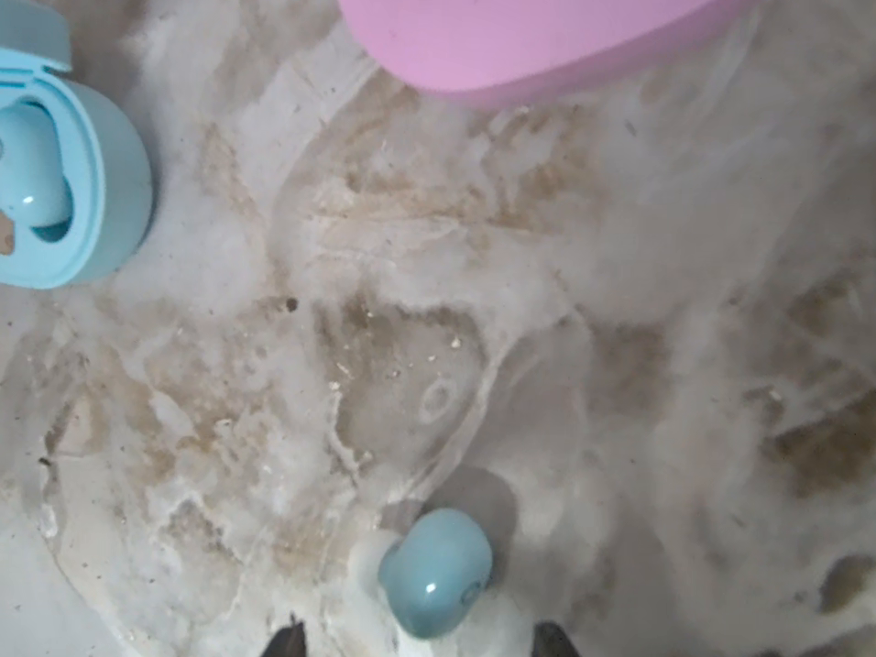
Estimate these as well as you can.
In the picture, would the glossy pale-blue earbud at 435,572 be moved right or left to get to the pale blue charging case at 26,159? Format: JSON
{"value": "left"}
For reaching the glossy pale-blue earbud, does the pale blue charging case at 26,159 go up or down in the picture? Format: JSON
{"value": "down"}
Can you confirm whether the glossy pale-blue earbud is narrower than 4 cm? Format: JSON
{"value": true}
